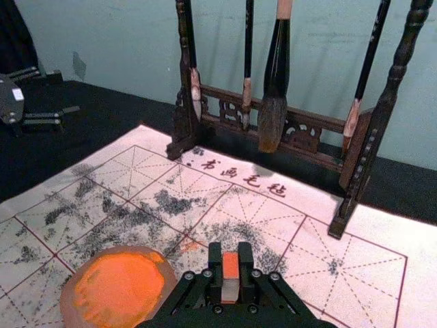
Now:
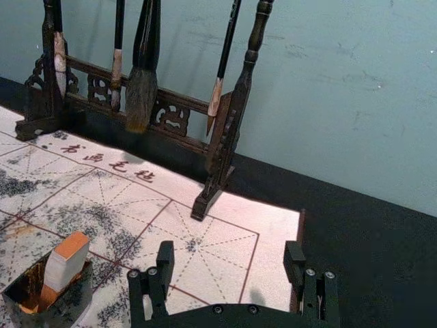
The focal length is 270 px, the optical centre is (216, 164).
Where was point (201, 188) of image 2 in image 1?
[334, 201]
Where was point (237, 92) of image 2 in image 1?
[379, 111]
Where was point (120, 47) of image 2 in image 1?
[249, 75]
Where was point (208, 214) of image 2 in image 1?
[346, 232]
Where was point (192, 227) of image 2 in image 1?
[331, 246]
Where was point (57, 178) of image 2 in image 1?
[204, 195]
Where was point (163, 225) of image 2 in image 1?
[303, 244]
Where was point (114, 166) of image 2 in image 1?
[248, 181]
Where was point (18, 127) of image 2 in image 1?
[168, 149]
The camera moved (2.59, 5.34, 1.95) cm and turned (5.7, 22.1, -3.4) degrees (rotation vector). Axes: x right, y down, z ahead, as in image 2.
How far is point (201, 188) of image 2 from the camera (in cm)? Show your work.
Same point in image 1: (334, 201)
Lens distortion: small
With the camera's turn undone = (334, 201) rotated by (-5.7, -22.1, 3.4) degrees = (221, 228)
Shift in y = 228 - 188 = 40 px
Pixels from centre = 228 - 164 = 64 px
Depth = (focal length × move down - pixels from centre × move ahead) / shift = (270 × 5.34 - 64 × 1.95) / 40 = (1441.8 - 124.8) / 40 = 1317 / 40 = 32.9 cm
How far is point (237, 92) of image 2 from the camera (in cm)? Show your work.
Same point in image 1: (379, 111)
Lens distortion: small
With the camera's turn undone = (379, 111) rotated by (-5.7, -22.1, 3.4) degrees = (259, 149)
Shift in y = 149 - 92 = 57 px
Pixels from centre = 149 - 164 = -15 px
Depth = (focal length × move down - pixels from centre × move ahead) / shift = (270 × 5.34 - (-15) × 1.95) / 57 = (1441.8 - (-29.25)) / 57 = 1471.05 / 57 = 25.8 cm
